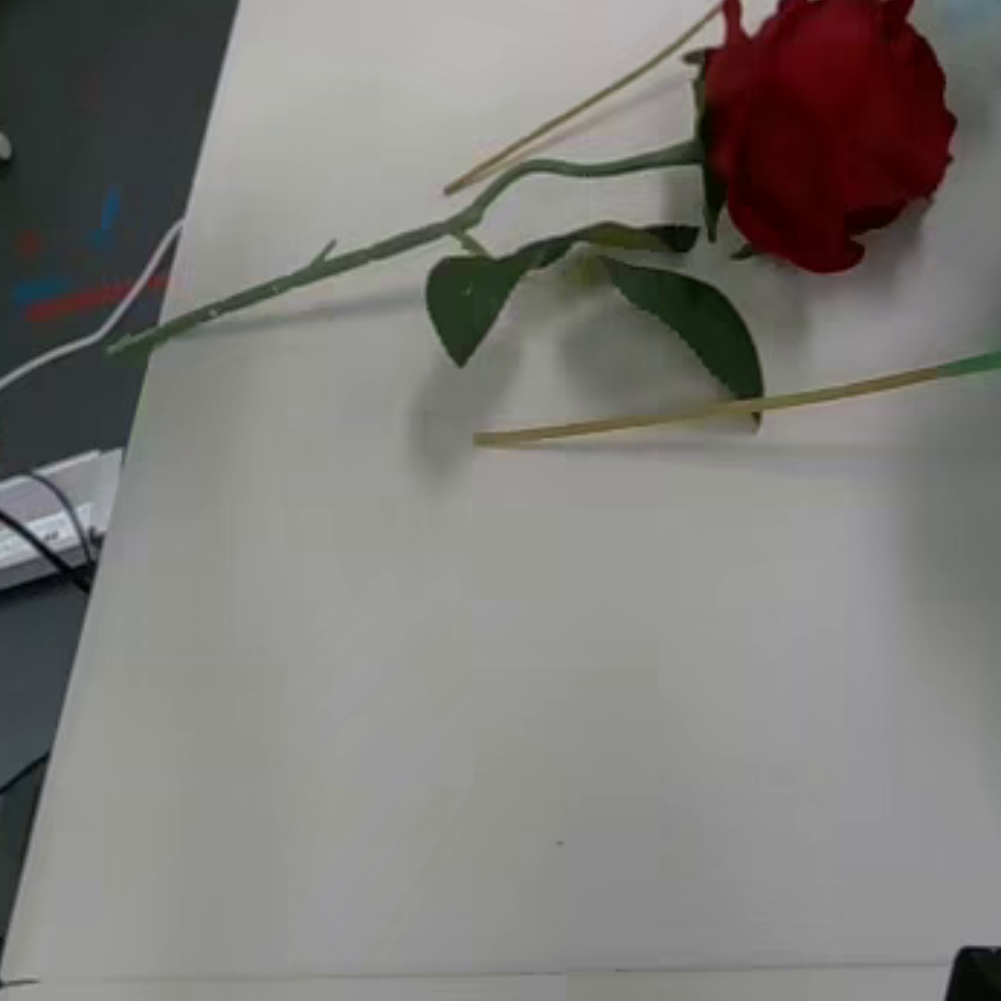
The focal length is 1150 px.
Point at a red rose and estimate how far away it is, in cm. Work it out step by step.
Position in the image: (805, 134)
Edge pixels: (707, 153), (944, 94)
Span in the image = sqrt((944 - 707)^2 + (153 - 94)^2) = 244 px
True span ≈ 6.5 cm
Distance from the camera = focal length * true span / span in the image = 1150 * 6.5 / 244 = 30.6 cm
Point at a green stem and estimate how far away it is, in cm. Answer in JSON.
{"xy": [485, 198], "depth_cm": 41.0}
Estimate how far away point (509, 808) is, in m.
0.281
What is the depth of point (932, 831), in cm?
24.0
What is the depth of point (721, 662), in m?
0.280
